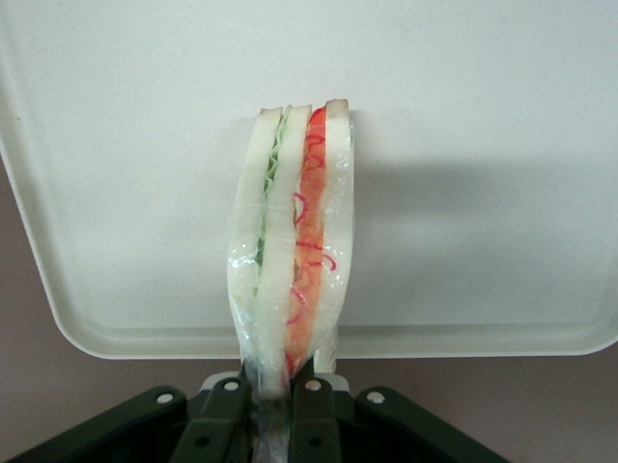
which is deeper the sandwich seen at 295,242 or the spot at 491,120 The spot at 491,120.
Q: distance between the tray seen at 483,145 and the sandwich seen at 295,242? 12.9 centimeters.
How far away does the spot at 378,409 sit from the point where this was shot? 10.4 centimeters.
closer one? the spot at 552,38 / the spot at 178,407 The spot at 178,407.
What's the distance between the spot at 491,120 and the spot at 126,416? 21.3 centimeters.
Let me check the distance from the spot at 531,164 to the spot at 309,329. 16.2 centimeters.
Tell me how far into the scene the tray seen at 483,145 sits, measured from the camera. 20.9 centimeters.
